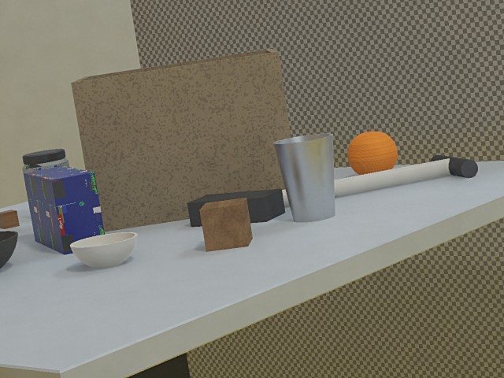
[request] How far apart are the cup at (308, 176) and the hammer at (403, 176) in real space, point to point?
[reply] 0.25 m
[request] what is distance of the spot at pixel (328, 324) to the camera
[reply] 2.40 m
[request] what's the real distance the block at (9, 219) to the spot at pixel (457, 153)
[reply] 0.75 m
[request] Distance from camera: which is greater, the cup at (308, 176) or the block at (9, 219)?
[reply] The block
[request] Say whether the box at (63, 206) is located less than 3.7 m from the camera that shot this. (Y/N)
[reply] Y
